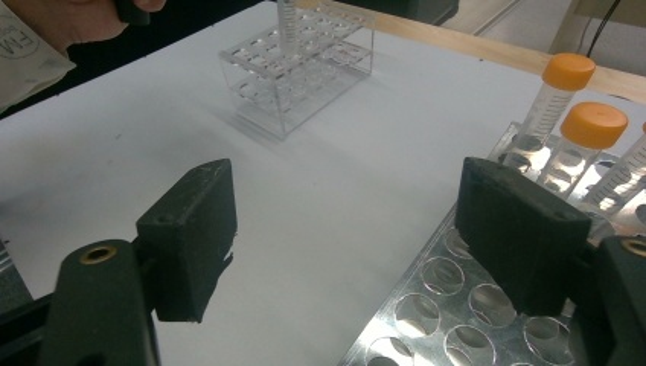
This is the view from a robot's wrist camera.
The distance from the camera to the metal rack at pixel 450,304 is 14.5 centimeters.
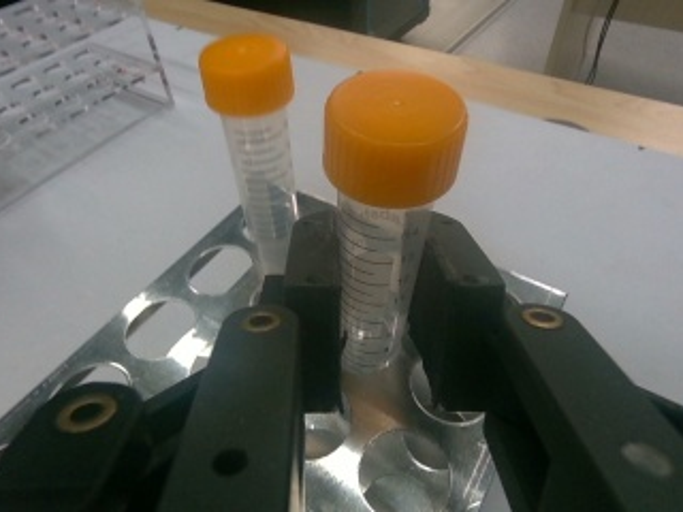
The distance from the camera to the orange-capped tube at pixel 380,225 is 7.3 centimeters.
